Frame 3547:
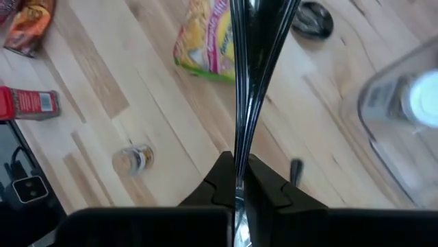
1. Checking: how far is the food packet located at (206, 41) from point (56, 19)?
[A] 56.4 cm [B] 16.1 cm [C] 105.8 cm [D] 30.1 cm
D
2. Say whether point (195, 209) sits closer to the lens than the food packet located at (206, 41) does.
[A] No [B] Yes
B
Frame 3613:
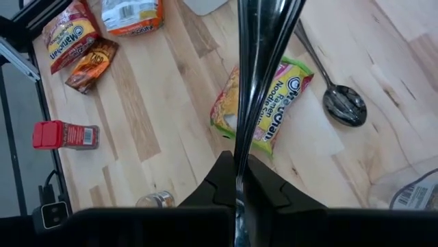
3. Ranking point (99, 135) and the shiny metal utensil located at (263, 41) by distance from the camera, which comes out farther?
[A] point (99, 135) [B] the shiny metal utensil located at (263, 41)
A
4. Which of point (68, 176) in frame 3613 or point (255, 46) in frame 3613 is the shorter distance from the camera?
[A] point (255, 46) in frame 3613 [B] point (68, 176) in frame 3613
A
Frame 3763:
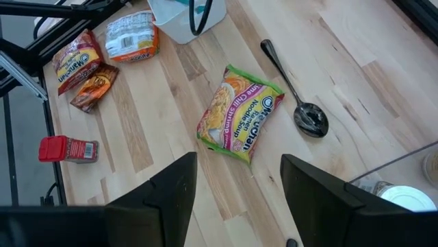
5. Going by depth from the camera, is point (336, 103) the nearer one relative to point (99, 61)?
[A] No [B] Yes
B
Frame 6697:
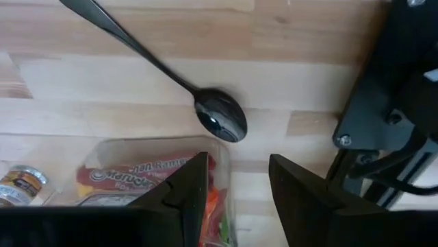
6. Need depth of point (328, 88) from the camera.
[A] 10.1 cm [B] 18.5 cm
B
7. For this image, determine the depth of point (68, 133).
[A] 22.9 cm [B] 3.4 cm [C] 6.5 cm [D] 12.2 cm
A
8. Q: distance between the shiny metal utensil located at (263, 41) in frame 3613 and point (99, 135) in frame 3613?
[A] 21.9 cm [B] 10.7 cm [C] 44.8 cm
C
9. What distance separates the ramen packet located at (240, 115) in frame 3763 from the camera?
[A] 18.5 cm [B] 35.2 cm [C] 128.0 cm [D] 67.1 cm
B
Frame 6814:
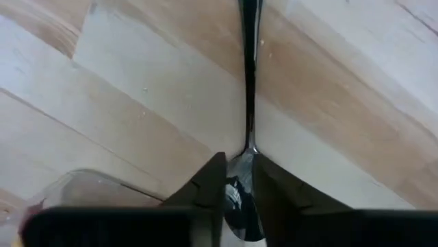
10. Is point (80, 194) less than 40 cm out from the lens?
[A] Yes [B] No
A
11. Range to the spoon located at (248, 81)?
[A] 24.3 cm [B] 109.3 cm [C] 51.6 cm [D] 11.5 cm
D
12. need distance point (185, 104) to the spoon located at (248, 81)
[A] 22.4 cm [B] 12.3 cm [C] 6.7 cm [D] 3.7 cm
D
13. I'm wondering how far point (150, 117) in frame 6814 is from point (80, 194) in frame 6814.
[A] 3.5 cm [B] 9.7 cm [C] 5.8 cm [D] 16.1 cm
B
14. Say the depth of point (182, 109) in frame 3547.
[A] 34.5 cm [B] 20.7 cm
A
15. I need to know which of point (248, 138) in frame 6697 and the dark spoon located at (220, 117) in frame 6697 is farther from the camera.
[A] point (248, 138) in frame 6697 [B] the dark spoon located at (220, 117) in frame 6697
A
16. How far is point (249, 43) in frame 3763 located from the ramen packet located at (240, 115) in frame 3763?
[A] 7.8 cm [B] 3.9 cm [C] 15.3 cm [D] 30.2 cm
C
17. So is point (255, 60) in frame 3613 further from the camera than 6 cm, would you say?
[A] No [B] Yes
B
